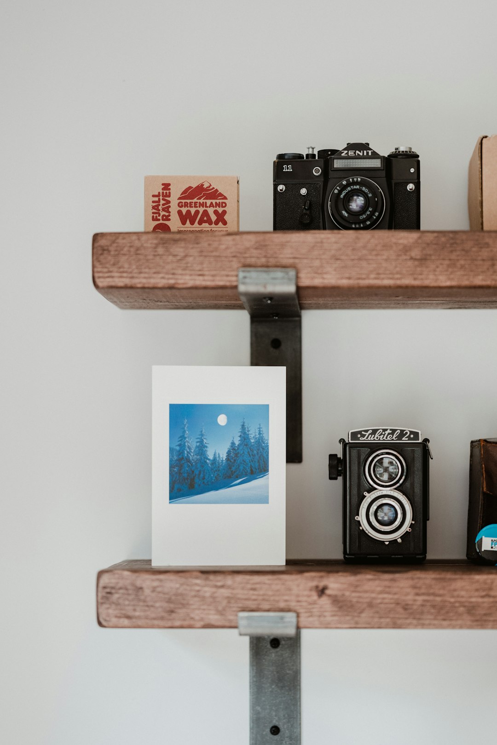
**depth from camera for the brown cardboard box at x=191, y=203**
94.9 centimeters

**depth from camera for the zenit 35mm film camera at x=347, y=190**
93.5 centimeters

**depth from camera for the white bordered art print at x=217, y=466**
95.9 centimeters

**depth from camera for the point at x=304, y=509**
104.9 centimeters

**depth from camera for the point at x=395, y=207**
95.1 centimeters

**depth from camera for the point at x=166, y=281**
88.8 centimeters

